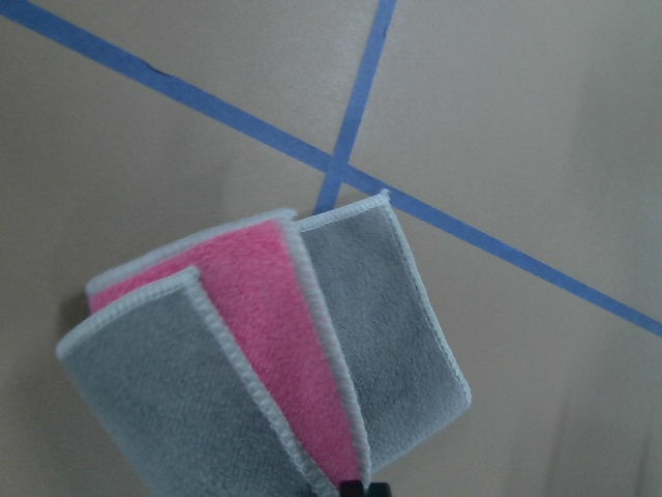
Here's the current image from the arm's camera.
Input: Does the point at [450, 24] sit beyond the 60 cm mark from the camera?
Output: No
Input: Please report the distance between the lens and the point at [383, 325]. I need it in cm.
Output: 23.6
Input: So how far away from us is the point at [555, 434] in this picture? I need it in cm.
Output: 31.7
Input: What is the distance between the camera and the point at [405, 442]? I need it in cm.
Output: 24.1
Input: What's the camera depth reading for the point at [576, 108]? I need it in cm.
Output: 33.8
